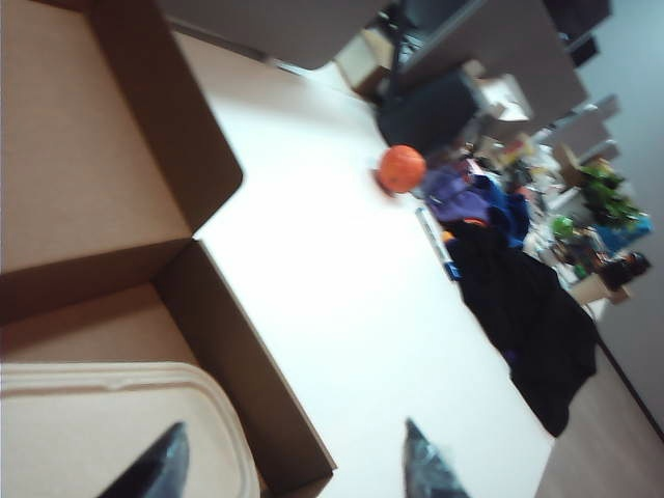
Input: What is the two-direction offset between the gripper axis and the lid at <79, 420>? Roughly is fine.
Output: Move 12 cm left and 11 cm down.
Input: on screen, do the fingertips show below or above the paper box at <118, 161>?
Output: In the image, the fingertips are below the paper box at <118, 161>.
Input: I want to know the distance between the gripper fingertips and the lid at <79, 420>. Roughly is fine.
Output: The gap is 19 cm.
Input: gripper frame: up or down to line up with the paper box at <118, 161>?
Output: Shift down.
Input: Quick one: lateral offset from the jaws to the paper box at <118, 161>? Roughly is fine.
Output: Around 14 cm left.
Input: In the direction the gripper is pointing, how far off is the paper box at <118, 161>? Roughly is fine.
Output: About 24 cm.
